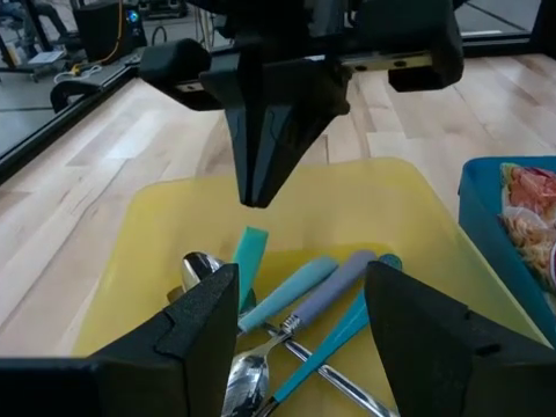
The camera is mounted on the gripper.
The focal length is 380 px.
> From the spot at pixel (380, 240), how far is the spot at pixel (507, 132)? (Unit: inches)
I get 10.0 inches.
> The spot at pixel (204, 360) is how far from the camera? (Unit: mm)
Close to 71 millimeters.
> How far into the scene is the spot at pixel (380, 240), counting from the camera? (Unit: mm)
I'd say 276 millimeters.
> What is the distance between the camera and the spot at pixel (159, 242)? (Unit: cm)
The spot at pixel (159, 242) sits about 24.7 centimeters away.
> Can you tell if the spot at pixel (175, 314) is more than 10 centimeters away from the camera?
no
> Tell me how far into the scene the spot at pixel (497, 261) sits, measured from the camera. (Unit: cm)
I'd estimate 20.3 centimeters.
